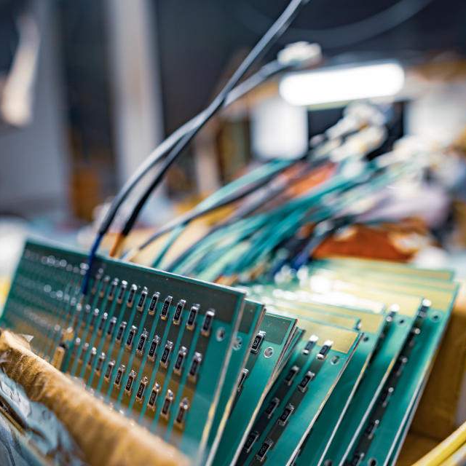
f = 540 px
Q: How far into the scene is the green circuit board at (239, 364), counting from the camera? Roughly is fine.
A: Around 205 millimetres.
